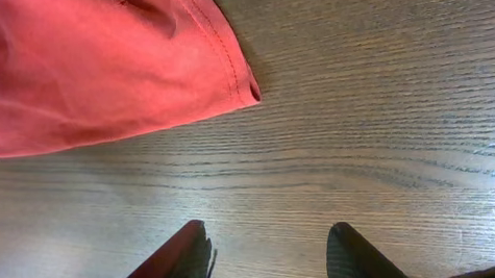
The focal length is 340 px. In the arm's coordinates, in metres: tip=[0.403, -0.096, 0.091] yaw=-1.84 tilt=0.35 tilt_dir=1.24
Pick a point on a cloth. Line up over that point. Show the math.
Cloth: pixel (90, 57)
Going straight down, the gripper lands at: (332, 109)
Gap right in the image ≈ -0.160 m
Gap up in the image ≈ 0.016 m
Image right, in the arm's axes = (cos(yaw), sin(yaw)) = (cos(-1.84), sin(-1.84)) = (-0.266, -0.964)
Image up, in the arm's axes = (-sin(yaw), cos(yaw)) = (0.964, -0.266)
Move = gap right × image right + gap up × image up = -0.160 × (-0.266, -0.964) + 0.016 × (0.964, -0.266) = (0.058, 0.150) m
Goal = tip + move = (0.403, -0.096) + (0.058, 0.150) = (0.461, 0.054) m
Distance to move = √(0.058² + 0.150²) = 0.161 m
Lined up before the move (within 0.02 m)? 0.161 ≥ 0.02, so no
